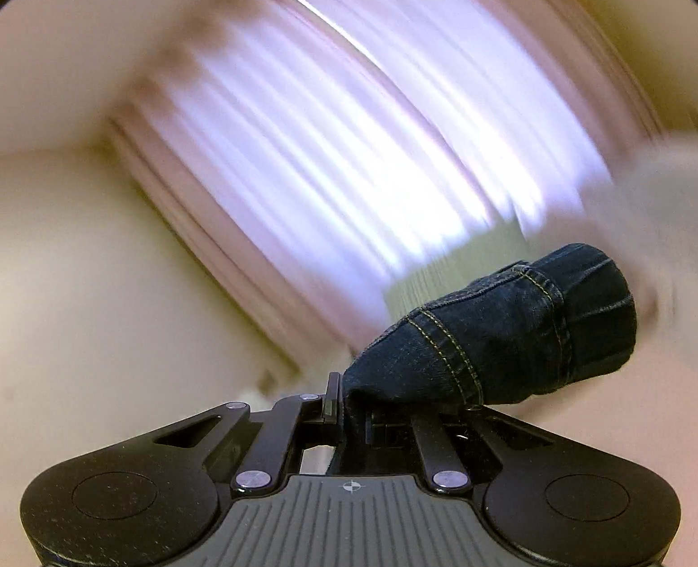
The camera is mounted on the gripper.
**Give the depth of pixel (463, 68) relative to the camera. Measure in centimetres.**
121.0

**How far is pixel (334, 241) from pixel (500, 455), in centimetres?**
158.8

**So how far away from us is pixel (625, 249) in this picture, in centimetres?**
56.6

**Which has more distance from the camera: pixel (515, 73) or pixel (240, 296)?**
pixel (240, 296)

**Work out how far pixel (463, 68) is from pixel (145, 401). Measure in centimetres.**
193.3

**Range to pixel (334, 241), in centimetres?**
162.7

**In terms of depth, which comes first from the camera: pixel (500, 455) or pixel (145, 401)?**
pixel (500, 455)

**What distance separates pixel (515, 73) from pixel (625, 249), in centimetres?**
109.4

